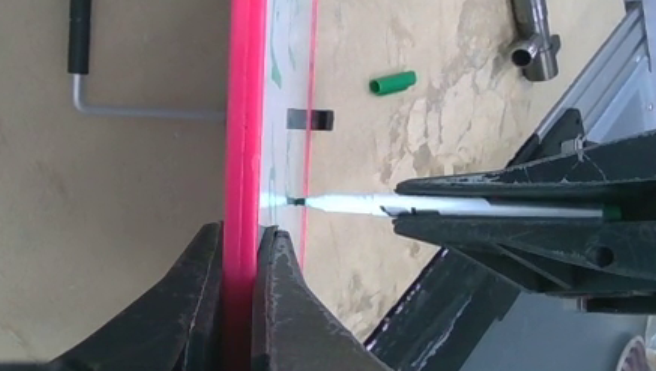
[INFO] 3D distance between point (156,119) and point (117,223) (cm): 6.1
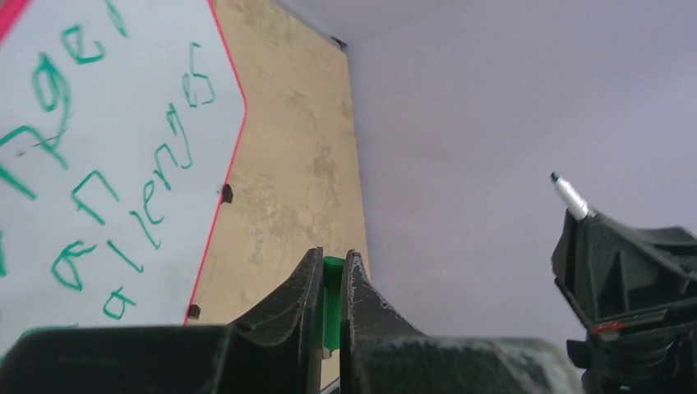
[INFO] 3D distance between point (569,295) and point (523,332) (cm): 47.7
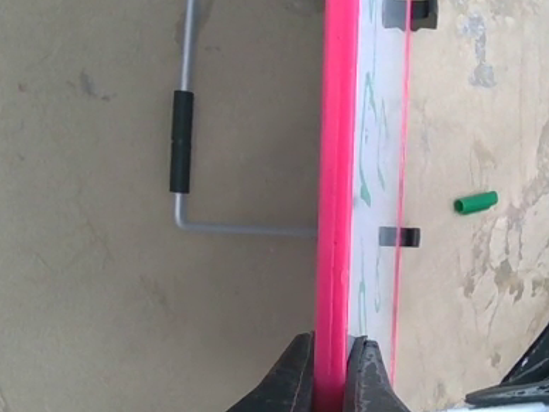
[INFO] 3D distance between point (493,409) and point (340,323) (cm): 20.4
